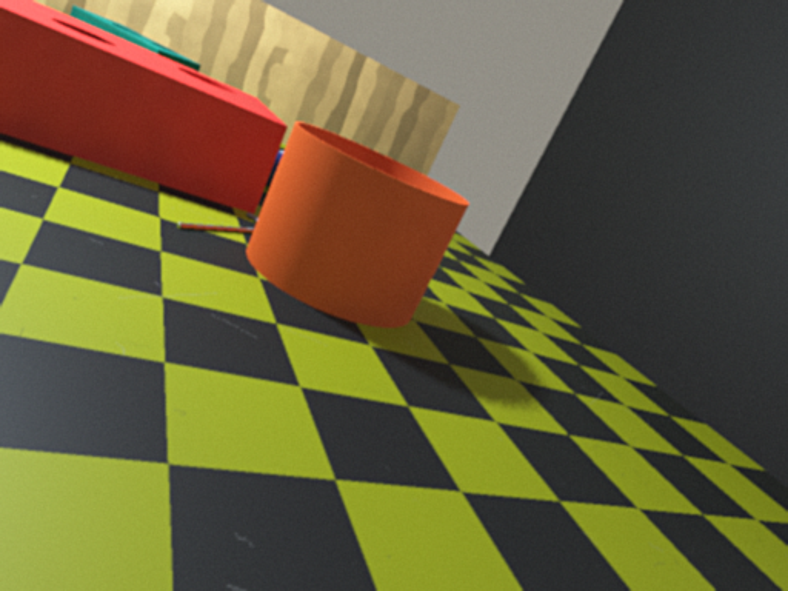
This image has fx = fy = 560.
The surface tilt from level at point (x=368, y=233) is 90°.
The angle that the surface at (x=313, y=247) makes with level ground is 90°.
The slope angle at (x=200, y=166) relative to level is 90°.
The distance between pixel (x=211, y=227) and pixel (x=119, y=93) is 10.2cm.
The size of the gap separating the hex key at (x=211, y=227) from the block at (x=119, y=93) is 1.1cm.
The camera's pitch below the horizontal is 16°.
